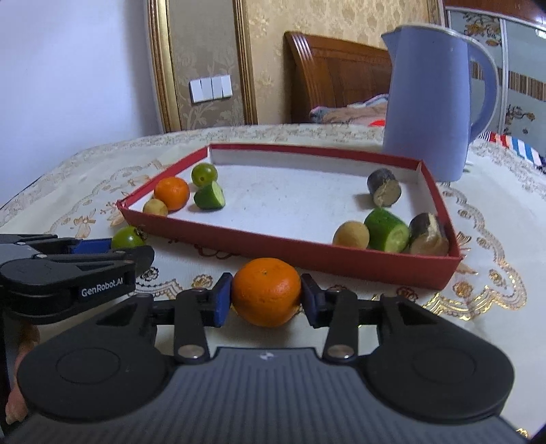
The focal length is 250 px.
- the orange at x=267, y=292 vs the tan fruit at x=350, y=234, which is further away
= tan fruit
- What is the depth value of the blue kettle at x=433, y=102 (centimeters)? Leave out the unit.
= 27
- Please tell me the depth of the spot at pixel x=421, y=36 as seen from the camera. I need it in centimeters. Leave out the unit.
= 23
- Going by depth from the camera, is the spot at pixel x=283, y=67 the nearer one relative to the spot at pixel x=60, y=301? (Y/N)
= N
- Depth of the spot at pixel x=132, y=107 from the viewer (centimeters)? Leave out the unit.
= 84
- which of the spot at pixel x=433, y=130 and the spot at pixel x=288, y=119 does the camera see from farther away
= spot at pixel x=288, y=119
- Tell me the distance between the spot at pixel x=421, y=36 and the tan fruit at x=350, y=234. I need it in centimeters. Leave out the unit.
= 30
